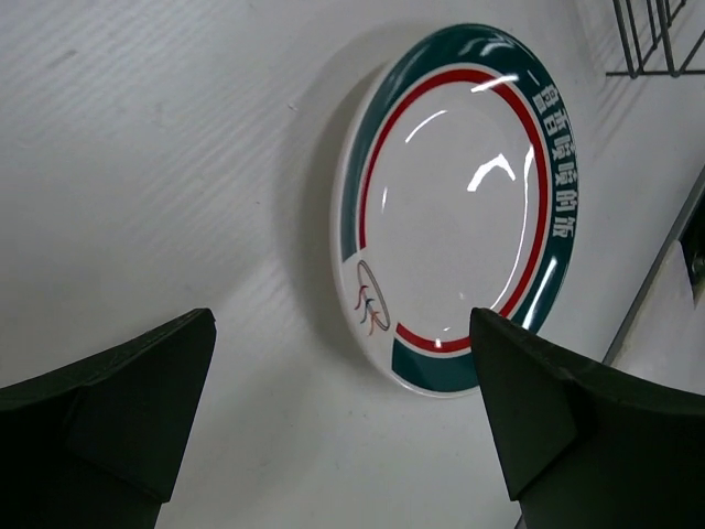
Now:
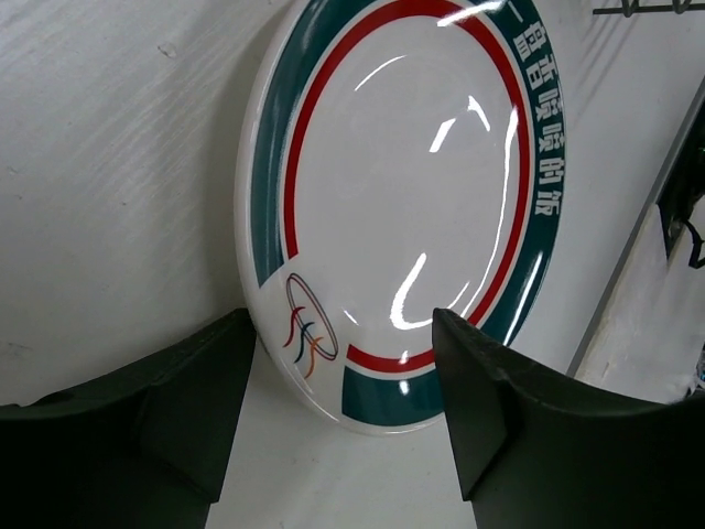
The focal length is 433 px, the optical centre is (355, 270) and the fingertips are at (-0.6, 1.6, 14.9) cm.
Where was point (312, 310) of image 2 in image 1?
[373, 290]
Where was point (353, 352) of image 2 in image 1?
[400, 328]
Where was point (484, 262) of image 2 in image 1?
[506, 276]
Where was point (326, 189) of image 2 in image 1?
[387, 204]
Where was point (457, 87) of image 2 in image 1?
[488, 133]
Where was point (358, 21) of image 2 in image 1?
[416, 86]
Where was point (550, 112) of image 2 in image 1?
[564, 154]
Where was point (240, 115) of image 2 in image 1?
[337, 148]
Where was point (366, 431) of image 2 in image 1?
[410, 388]
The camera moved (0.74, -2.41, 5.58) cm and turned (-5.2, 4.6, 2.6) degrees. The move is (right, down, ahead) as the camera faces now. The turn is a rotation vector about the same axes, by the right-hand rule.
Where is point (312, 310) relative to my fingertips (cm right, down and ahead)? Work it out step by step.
Match in image 1: (373, 290)
Lens distortion: small
Without the rotation = (373, 290) rotated by (5.2, -4.6, -2.6) degrees = (338, 251)
Shift in y = 251 - 310 = -59 px
Pixels from centre = 251 - 270 = -19 px
Depth = (focal length × move down - pixels from centre × move ahead) / shift = (433 × (-2.41) - (-19) × 5.58) / (-59) = (-1043.53 - (-106.02)) / (-59) = -937.51 / (-59) = 15.9 cm
Right of the camera = (x - centre x) × depth / focal length = (312 - 355) × 15.9 / 433 = -1.6 cm
Down from the camera = (y - centre y) × depth / focal length = (310 - 270) × 15.9 / 433 = 1.5 cm
From the fingertips = (right, down, depth) - fingertips = (-1.6, 1.5, 15.9) - (-0.6, 1.6, 14.9) = (-1.0, -0.1, 1.0) cm
Is that point where the fingertips would close? maybe
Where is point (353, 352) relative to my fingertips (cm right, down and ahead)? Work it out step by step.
Match in image 1: (400, 328)
Lens distortion: small
Without the rotation = (400, 328) rotated by (5.2, -4.6, -2.6) degrees = (367, 287)
Shift in y = 287 - 352 = -65 px
Pixels from centre = 287 - 270 = 17 px
Depth = (focal length × move down - pixels from centre × move ahead) / shift = (433 × (-2.41) - 17 × 5.58) / (-65) = (-1043.53 - 94.86) / (-65) = -1138.39 / (-65) = 17.5 cm
Right of the camera = (x - centre x) × depth / focal length = (353 - 355) × 17.5 / 433 = -0.1 cm
Down from the camera = (y - centre y) × depth / focal length = (352 - 270) × 17.5 / 433 = 3.3 cm
From the fingertips = (right, down, depth) - fingertips = (-0.1, 3.3, 17.5) - (-0.6, 1.6, 14.9) = (0.5, 1.7, 2.6) cm
Is that point where the fingertips would close? no
